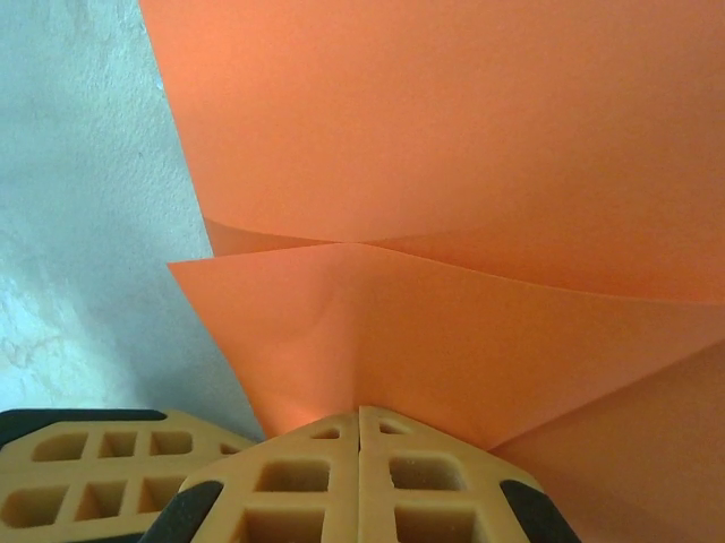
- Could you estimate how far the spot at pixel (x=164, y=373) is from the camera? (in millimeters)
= 142
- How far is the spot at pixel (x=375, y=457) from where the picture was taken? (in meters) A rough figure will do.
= 0.07
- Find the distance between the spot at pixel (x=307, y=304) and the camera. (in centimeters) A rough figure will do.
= 9
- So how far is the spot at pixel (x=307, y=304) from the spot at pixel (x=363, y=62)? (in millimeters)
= 44
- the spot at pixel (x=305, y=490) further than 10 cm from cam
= no
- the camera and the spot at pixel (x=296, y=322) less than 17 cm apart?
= yes
